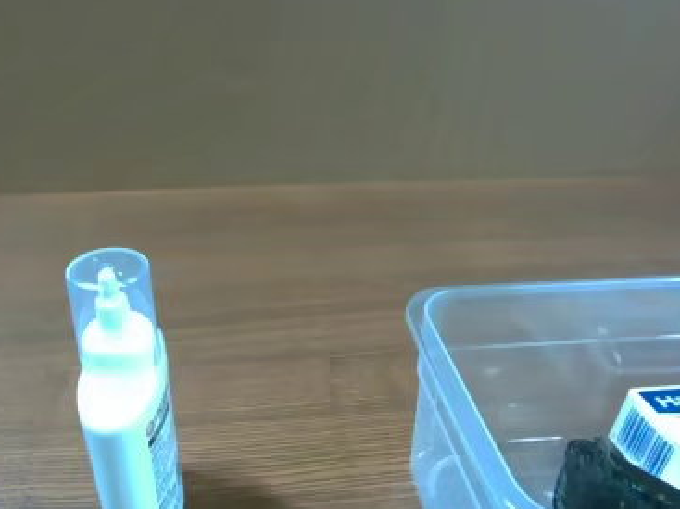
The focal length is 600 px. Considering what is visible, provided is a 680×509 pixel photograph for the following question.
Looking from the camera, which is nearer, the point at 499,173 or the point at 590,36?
the point at 590,36

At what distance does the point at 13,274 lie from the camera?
44.4cm

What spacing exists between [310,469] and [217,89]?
1.212 ft

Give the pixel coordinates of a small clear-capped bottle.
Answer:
[121,415]

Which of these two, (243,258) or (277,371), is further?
(243,258)

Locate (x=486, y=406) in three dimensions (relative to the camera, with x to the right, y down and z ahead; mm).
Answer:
(72, 76, 310)

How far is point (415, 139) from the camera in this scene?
0.611 m

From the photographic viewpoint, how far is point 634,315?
0.294 meters

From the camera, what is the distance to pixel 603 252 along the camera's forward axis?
0.518 meters

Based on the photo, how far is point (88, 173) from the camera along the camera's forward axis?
22.26 inches

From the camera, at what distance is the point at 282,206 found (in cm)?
56.5

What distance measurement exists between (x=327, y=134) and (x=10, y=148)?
0.997 feet

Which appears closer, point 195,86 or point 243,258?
point 243,258

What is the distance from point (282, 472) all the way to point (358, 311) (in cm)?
14.8

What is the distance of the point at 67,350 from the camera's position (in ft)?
1.221

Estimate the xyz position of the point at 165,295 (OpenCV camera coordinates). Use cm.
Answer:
(-12.9, 3.0, 43.2)

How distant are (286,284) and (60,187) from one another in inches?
10.90

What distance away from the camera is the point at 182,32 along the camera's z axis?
51.6 centimetres
